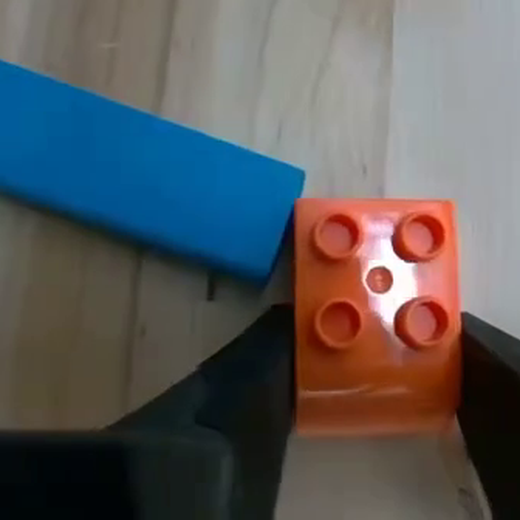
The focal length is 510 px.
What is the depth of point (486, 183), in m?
0.121
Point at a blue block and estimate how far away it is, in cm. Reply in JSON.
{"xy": [37, 140], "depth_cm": 9.7}
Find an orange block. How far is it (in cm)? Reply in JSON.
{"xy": [375, 243], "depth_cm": 9.4}
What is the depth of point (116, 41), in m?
0.118
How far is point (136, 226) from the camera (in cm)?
9.6
